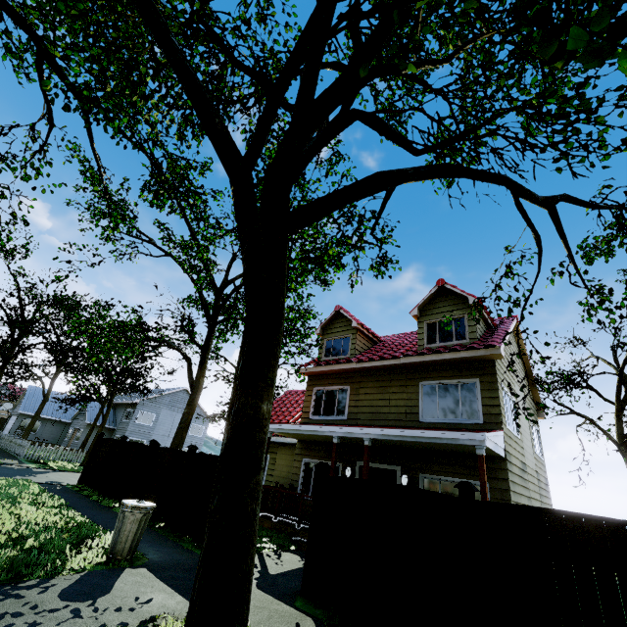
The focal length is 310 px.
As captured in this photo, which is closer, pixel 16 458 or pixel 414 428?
pixel 414 428

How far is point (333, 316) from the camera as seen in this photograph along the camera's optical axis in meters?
15.6

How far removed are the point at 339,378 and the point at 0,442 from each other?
3366 centimetres

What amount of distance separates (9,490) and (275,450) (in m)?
9.67

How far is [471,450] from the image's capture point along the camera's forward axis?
8.55 metres

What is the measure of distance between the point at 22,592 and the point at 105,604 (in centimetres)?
123

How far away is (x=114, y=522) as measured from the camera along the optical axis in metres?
8.76

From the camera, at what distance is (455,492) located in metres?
9.24

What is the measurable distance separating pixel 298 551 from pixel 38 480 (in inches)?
532

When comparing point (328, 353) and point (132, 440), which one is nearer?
point (328, 353)

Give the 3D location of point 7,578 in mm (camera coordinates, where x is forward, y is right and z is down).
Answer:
(4801, -4688, 4058)

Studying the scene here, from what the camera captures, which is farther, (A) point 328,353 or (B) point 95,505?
(A) point 328,353

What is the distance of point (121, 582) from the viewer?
5148 mm

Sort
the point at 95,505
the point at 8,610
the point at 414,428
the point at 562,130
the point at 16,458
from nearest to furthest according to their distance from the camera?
the point at 8,610 < the point at 562,130 < the point at 414,428 < the point at 95,505 < the point at 16,458

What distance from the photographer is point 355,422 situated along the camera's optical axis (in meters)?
12.3

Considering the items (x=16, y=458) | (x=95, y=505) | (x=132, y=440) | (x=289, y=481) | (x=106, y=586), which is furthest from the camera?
(x=132, y=440)

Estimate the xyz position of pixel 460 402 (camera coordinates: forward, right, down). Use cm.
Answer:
(1023, 481, 289)

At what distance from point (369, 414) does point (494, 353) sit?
4942 millimetres

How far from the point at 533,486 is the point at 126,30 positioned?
73.4 ft

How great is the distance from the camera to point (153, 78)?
7445 mm

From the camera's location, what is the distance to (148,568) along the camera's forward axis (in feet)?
19.2

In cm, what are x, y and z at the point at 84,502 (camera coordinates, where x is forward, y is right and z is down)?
(1105, -807, 665)

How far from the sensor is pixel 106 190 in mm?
12172
